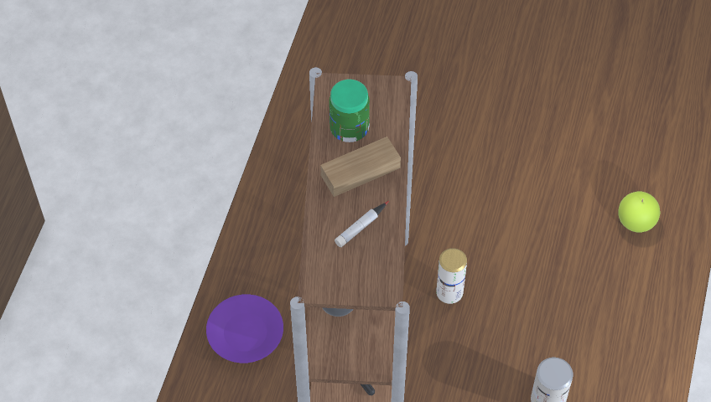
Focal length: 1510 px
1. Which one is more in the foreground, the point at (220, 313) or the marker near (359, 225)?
The marker near (359, 225)
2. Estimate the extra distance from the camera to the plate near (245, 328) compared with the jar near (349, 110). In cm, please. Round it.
51 centimeters
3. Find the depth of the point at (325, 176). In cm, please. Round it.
245 centimeters
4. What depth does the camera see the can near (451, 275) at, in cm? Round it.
288 centimeters
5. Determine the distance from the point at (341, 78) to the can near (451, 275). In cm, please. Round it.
50 centimeters
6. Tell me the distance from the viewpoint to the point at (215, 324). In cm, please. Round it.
294 centimeters
